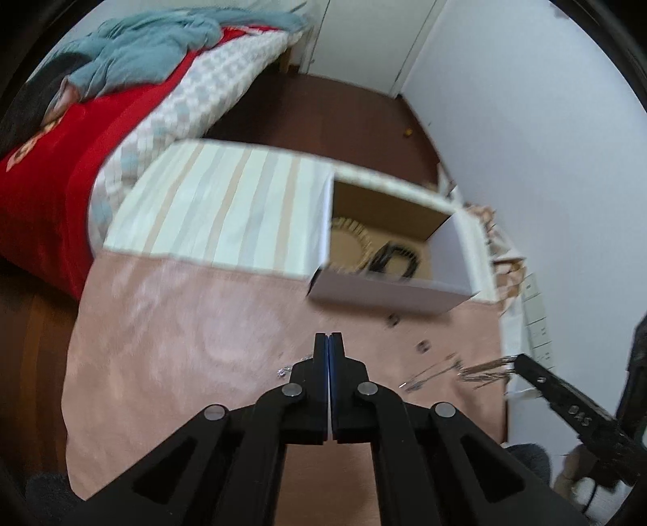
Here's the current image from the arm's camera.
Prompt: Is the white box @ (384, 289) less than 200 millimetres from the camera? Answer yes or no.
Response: No

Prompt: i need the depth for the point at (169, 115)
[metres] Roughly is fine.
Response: That's 0.32 metres.

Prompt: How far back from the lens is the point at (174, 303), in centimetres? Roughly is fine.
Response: That's 22 centimetres.

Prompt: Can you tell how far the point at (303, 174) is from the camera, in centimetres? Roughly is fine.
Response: About 35 centimetres from the camera.

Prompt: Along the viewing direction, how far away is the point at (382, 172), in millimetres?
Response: About 1170 millimetres.

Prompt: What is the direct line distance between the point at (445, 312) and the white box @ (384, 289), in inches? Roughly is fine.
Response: Roughly 5 inches in a straight line.

